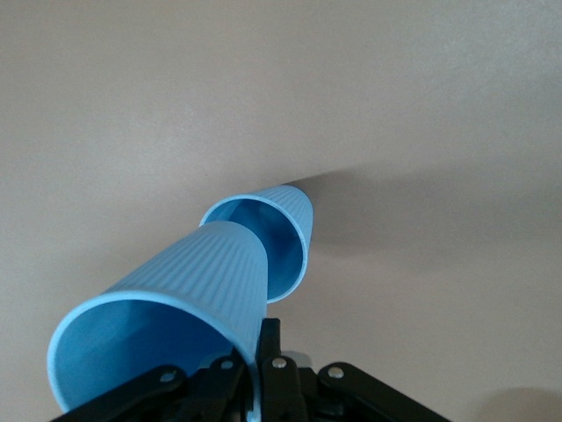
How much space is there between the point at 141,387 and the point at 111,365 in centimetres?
5.5

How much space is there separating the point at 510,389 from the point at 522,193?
7.93 inches

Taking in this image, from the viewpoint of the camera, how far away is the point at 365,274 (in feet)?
1.118

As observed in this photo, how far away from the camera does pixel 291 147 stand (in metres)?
0.324

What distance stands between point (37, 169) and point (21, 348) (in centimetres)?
29.3

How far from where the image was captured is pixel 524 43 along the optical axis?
0.257 m

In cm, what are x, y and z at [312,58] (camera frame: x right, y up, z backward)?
(2.5, 13.5, -29.7)

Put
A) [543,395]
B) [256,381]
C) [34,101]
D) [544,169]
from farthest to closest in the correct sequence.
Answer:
1. [34,101]
2. [543,395]
3. [544,169]
4. [256,381]

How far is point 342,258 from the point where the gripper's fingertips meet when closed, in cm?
19.2

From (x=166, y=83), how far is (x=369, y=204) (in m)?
0.232

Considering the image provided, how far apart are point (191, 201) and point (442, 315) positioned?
0.281m

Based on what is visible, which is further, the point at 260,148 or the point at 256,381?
the point at 260,148

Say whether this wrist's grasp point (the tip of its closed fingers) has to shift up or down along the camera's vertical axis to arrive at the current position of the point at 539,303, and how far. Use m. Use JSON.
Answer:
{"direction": "down", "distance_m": 0.024}

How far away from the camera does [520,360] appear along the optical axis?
1.070 ft

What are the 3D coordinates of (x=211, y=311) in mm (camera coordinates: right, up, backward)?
(-24, -33, -112)

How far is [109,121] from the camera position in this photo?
362mm

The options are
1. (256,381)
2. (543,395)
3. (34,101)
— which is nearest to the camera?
(256,381)

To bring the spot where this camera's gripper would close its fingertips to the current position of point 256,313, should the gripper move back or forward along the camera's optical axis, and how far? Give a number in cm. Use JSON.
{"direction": "back", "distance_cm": 2.4}

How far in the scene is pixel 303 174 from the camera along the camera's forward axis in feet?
1.077

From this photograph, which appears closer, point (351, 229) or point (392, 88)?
point (392, 88)

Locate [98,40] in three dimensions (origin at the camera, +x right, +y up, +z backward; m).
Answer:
(-0.186, 0.173, -0.340)

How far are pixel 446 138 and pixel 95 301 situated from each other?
28.3 cm

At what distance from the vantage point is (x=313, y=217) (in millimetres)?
336

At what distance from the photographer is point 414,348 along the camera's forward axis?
0.351 metres

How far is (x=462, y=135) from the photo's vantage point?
0.285 meters

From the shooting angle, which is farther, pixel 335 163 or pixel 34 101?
pixel 34 101

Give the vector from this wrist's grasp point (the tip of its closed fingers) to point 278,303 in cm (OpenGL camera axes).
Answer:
(0.6, -4.1, -21.1)
